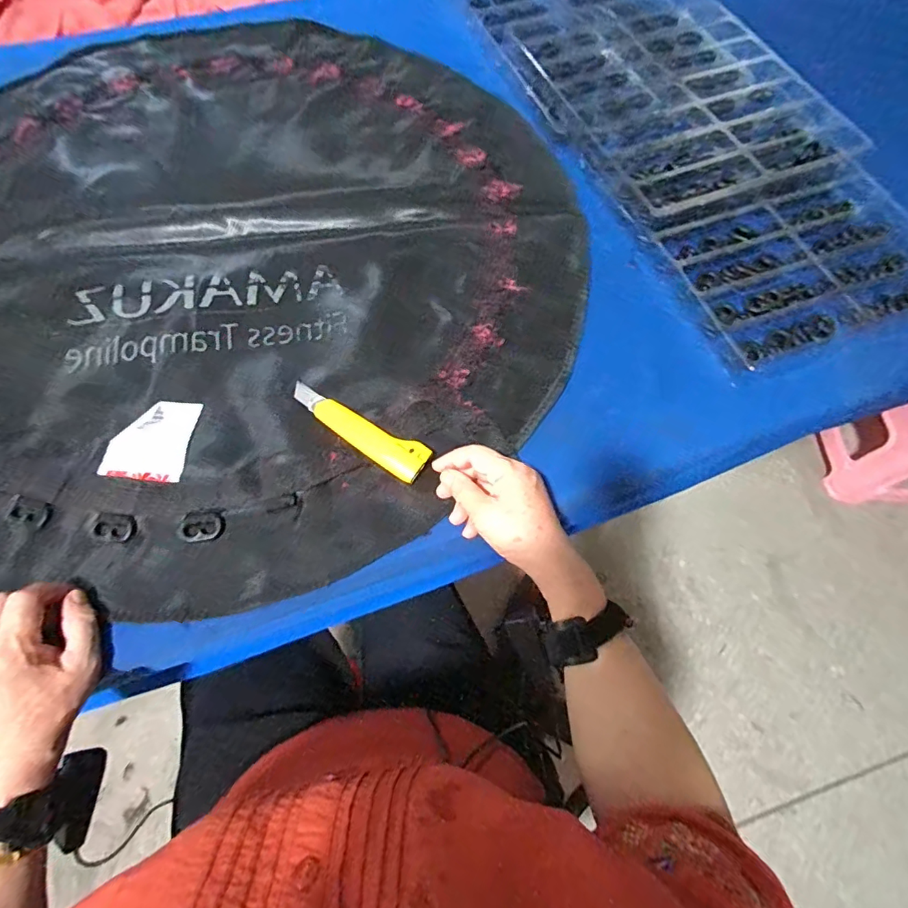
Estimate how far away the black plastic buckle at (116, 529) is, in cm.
46.9
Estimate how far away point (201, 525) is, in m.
0.465
